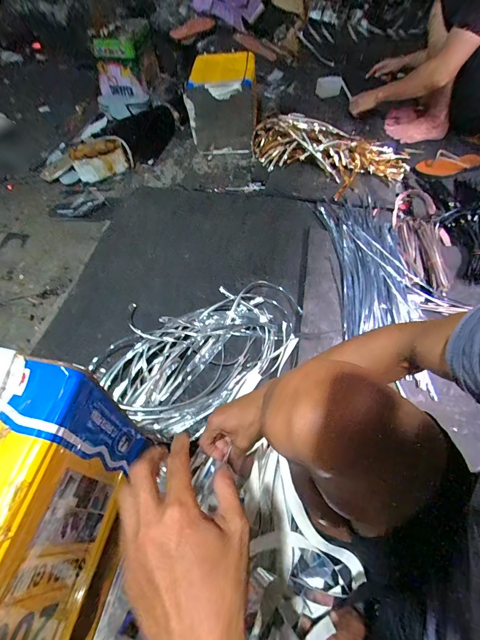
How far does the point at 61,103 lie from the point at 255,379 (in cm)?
164.8

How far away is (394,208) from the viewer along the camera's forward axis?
3.255 ft

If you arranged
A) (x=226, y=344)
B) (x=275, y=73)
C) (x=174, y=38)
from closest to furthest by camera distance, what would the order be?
(x=226, y=344) → (x=174, y=38) → (x=275, y=73)

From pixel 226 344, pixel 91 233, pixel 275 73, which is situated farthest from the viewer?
pixel 275 73

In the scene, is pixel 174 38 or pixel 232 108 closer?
pixel 232 108

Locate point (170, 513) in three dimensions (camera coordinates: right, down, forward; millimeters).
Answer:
(-49, 136, 211)

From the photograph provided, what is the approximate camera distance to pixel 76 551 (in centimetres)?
29.4

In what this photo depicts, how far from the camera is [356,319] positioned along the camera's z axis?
2.635 ft

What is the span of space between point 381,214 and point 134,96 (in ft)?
4.404

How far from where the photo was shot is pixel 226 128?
3.889ft

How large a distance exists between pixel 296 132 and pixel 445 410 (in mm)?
1030

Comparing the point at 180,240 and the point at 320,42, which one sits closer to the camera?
the point at 180,240

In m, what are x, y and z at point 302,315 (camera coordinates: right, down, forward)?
(0.170, -0.011, 0.817)

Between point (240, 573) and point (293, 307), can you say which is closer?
point (240, 573)

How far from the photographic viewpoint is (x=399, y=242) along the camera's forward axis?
0.900m

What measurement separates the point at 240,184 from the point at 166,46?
92.1 centimetres

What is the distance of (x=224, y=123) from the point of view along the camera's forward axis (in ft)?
3.842

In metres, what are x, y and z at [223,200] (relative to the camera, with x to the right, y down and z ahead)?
(-0.056, -0.418, 1.051)

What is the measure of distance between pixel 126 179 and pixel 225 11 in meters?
1.330

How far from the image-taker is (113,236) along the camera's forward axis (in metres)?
0.974

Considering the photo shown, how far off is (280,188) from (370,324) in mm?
567

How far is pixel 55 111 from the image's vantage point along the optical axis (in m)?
1.428

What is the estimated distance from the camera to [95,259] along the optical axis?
93.4 centimetres
